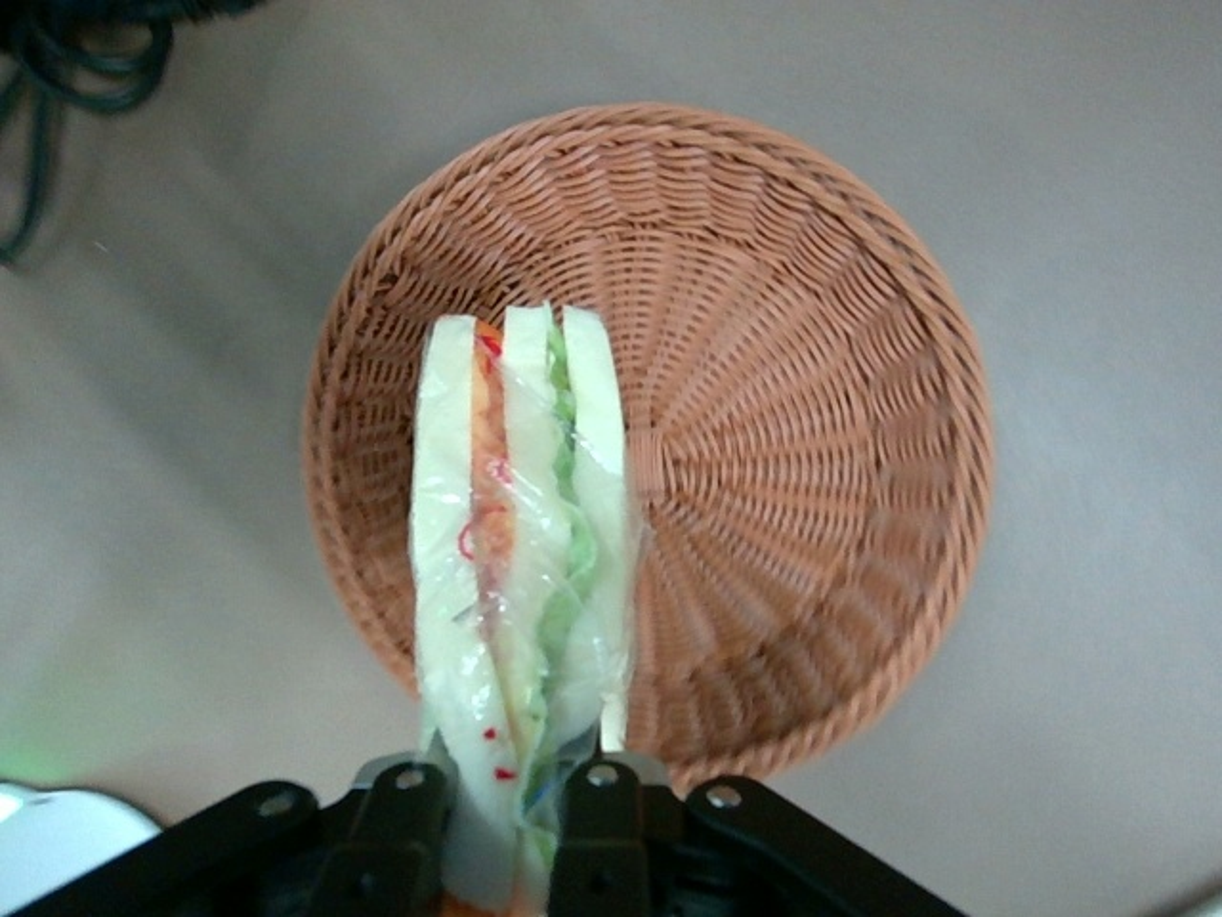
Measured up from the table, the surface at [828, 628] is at 0.024 m.
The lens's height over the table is 0.353 m.
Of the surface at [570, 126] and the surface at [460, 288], the surface at [460, 288] is lower.
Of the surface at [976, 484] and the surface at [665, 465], the surface at [665, 465] is lower.
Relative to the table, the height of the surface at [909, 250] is 0.050 m.
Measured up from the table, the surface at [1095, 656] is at 0.000 m.
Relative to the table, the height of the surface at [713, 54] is 0.000 m.
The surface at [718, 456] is 0.016 m above the table.
